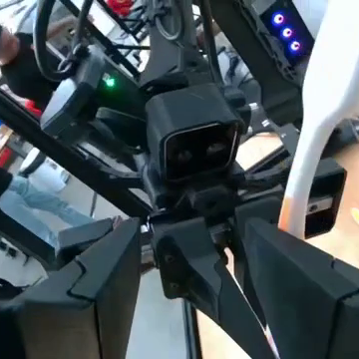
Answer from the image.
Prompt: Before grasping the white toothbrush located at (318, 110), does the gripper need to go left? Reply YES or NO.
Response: NO.

